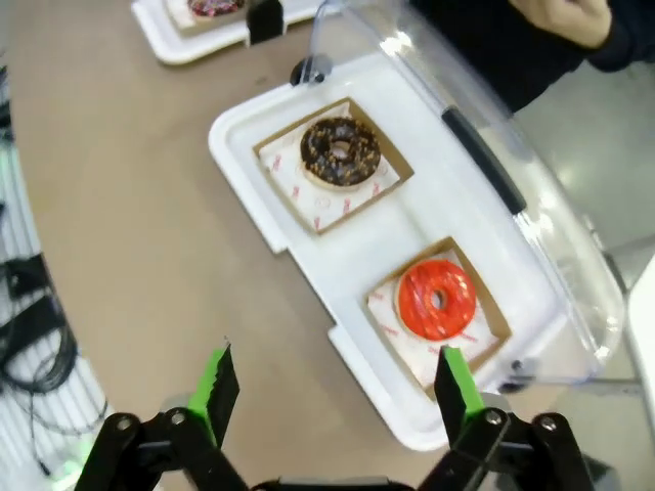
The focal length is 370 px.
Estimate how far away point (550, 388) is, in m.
0.421
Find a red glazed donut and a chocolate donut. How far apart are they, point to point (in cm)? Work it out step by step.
Red glazed donut: pixel (435, 296), depth ~ 40.0 cm
Chocolate donut: pixel (346, 169), depth ~ 40.2 cm
Gap across the image ~ 17.3 cm
Depth gap = 40.2 - 40.0 = 0.2 cm
Distance = sqrt(gap across the image**2 + depth gap**2) = sqrt(17.3**2 + 0.2**2) = 17.3 cm
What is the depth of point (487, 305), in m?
0.411
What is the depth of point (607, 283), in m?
0.271
